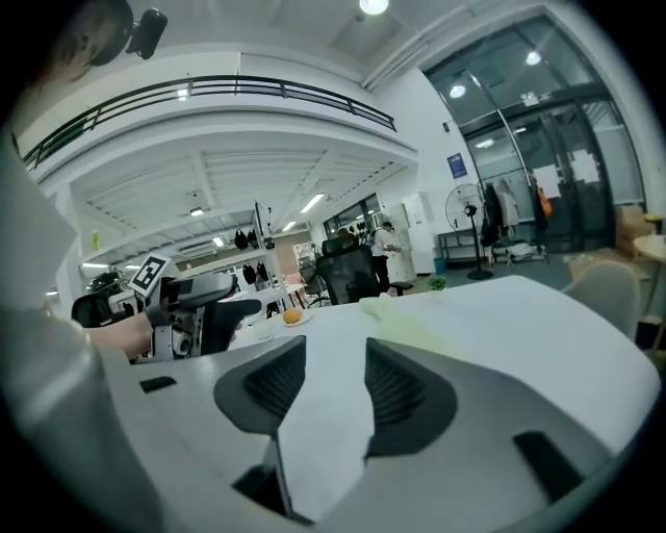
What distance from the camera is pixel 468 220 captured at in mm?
2295

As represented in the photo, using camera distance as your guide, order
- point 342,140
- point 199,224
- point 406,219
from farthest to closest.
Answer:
point 406,219 → point 342,140 → point 199,224

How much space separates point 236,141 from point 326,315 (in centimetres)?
191.1

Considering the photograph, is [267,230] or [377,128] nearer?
[267,230]

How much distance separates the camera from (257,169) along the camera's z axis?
2.202 metres

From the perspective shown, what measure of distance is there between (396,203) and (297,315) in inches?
145.98

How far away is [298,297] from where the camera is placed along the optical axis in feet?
9.658

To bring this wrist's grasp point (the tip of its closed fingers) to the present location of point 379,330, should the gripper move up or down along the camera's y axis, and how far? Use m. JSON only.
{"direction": "down", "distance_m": 0.145}

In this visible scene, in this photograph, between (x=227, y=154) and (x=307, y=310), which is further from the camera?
(x=227, y=154)

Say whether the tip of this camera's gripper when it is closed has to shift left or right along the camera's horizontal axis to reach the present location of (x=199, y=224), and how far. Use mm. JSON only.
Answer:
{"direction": "left", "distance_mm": 1248}

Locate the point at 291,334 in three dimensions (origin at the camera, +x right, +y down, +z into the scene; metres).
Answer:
(-0.164, 0.272, 0.565)

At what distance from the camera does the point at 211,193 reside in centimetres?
216.1

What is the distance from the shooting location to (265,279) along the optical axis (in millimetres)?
1843

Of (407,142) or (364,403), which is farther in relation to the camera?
(407,142)

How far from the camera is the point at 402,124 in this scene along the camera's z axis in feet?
8.844

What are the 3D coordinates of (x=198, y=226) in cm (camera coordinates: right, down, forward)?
(-131.1, -36.3, 121.3)

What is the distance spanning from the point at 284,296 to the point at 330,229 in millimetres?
4193

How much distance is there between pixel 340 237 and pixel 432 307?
3.502 feet

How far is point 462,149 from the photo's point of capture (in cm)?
200.6

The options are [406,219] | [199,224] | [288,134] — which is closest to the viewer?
[199,224]

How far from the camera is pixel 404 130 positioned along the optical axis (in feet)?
8.952

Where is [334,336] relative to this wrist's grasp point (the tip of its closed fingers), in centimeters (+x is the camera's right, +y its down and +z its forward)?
(0.7, 18.1, 37.4)

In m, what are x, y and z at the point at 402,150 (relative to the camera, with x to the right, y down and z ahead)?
(1.291, -2.171, 2.480)

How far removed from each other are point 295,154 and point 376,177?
2.354 meters

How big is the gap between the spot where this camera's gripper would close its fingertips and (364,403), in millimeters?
235

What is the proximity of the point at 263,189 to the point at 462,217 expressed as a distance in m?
3.957

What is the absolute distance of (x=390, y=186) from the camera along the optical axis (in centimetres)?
351.4
